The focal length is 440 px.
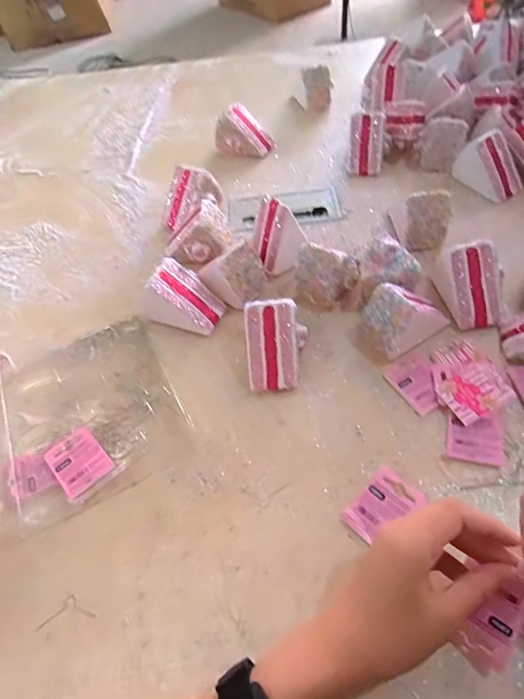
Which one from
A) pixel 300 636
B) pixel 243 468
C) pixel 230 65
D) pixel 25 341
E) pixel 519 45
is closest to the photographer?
pixel 300 636

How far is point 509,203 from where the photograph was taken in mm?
579

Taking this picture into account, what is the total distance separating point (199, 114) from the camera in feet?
2.672

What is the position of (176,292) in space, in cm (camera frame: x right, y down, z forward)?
(-9.3, -6.2, 47.6)

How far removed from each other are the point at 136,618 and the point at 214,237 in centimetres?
39.9

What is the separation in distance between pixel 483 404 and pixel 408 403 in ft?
0.216

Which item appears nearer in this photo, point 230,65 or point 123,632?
point 123,632

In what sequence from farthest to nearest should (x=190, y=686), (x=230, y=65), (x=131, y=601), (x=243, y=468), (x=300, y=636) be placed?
1. (x=230, y=65)
2. (x=243, y=468)
3. (x=131, y=601)
4. (x=190, y=686)
5. (x=300, y=636)

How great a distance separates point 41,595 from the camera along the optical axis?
1.149 feet

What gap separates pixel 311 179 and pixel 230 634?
59.9 cm

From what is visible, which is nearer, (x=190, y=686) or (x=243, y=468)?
(x=190, y=686)

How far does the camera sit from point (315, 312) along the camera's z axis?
50.8 centimetres

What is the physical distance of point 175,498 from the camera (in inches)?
15.12

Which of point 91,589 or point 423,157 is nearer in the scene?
point 91,589

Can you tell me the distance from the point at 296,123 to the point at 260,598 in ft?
2.492

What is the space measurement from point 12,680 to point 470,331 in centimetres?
49.3

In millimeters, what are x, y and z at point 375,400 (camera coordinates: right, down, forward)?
(112, 49, 424)

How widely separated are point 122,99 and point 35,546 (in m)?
0.865

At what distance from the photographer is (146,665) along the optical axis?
1.036 feet

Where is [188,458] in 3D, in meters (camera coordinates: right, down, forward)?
(-0.067, 0.100, 0.405)

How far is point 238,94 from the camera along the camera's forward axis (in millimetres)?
844

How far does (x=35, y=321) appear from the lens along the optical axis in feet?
1.749

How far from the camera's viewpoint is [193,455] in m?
0.406
